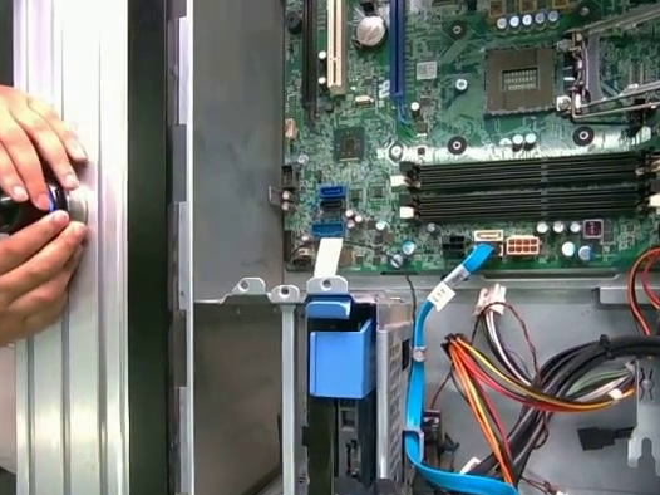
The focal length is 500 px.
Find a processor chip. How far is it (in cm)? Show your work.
Location: (520, 81)
Endpoints: (487, 81), (553, 81)
Apparent size = 553 - 487 = 66 px
Real size: about 3.9 cm
Depth = focal length * real size / apparent size = 500 * 3.9 / 66 = 29.5 cm
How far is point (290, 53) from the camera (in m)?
0.35
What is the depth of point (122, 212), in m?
0.41
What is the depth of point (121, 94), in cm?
41.1
